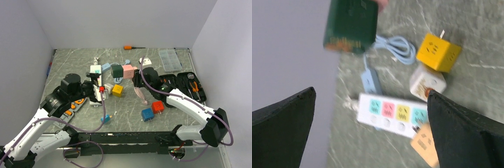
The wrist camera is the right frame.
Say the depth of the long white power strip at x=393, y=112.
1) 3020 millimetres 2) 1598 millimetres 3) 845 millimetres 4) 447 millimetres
4
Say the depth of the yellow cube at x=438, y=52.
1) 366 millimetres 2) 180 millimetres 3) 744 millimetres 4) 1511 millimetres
1
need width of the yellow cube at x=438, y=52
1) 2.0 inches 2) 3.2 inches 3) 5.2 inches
2
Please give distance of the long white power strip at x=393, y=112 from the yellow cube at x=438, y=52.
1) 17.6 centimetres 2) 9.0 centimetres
1
